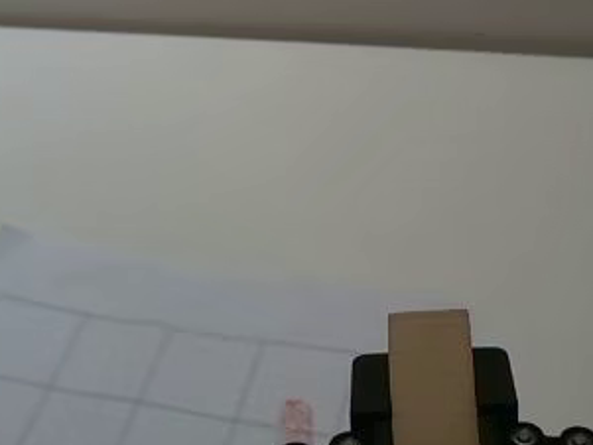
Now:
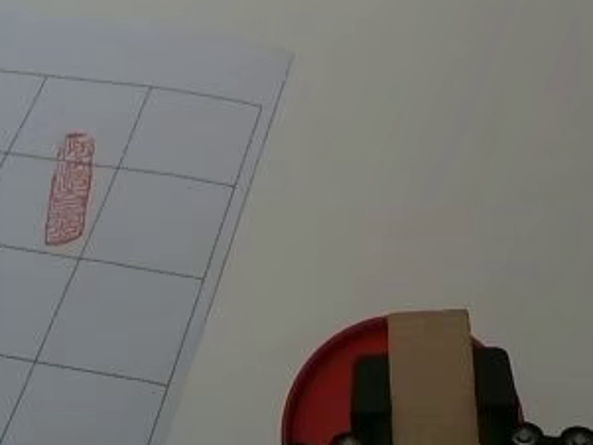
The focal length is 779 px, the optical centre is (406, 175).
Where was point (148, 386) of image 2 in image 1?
out of view
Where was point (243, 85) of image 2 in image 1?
hidden
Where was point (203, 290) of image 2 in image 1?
out of view
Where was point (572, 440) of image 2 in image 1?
on the gripper
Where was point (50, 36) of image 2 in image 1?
[260, 300]
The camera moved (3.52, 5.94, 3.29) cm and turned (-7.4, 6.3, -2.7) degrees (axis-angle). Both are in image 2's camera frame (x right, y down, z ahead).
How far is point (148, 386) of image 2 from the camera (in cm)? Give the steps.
Same point in image 1: out of view, so can't triangulate
Depth ≈ 22.5 cm
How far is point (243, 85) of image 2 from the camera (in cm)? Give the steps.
Same point in image 1: hidden, so can't triangulate
Depth ≈ 28.1 cm
